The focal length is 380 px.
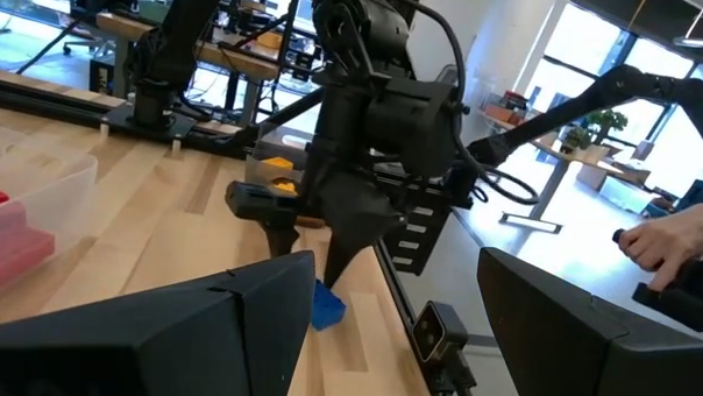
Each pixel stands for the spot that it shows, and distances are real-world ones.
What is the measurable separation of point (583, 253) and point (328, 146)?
3882 millimetres

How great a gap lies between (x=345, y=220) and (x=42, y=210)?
9.67 inches

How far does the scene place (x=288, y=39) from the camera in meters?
2.092

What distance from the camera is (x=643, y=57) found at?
4.595 meters

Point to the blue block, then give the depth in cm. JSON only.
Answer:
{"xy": [327, 304], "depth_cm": 38.3}

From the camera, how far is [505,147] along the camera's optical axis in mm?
761

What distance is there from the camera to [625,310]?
67 mm

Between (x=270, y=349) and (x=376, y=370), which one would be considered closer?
(x=270, y=349)

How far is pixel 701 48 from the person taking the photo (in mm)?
4398

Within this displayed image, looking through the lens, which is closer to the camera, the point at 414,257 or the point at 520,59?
the point at 414,257

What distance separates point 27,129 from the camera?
1.799 ft

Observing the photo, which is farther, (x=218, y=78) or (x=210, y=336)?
(x=218, y=78)

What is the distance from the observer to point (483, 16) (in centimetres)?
423.2

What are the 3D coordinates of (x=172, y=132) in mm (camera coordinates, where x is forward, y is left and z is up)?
(648, 303, 112)

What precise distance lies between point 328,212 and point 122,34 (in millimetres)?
1800

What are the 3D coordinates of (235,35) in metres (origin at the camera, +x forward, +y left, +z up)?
(2.343, 0.712, 1.002)

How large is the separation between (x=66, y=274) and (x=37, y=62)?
382.5 cm

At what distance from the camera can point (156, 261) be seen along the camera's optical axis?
0.386 meters
